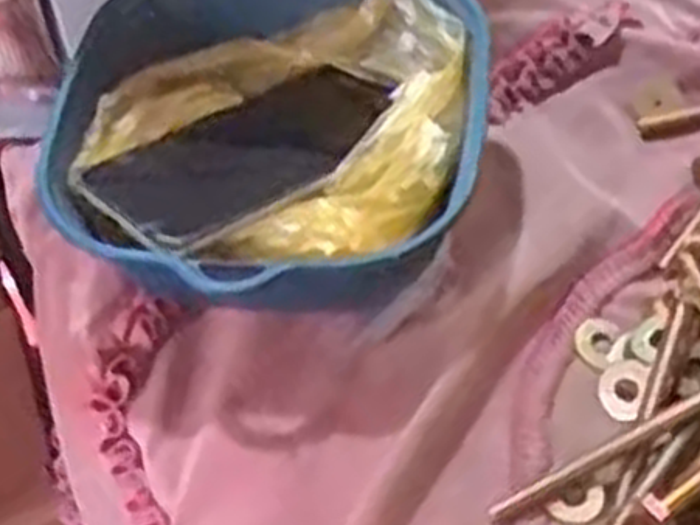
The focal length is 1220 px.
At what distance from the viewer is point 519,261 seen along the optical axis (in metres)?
0.532

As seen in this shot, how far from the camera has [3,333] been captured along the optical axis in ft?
2.271

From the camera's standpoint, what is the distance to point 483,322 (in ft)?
1.672

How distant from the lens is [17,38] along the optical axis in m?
0.650

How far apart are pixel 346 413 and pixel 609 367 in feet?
0.381

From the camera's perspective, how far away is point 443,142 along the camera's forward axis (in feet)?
1.750

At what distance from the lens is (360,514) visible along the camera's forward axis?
0.474 metres

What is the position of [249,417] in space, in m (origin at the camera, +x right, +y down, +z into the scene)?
(-0.042, 0.064, 0.506)

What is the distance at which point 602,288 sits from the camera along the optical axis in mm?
549

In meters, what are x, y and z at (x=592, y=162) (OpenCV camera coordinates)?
(0.119, -0.049, 0.604)

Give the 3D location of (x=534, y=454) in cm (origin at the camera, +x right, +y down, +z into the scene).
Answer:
(7.5, 7.8, 50.2)

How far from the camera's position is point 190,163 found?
0.627 m

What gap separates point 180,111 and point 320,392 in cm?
14.8

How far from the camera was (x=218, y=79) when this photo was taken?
22.64 inches

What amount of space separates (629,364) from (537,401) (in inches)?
1.74
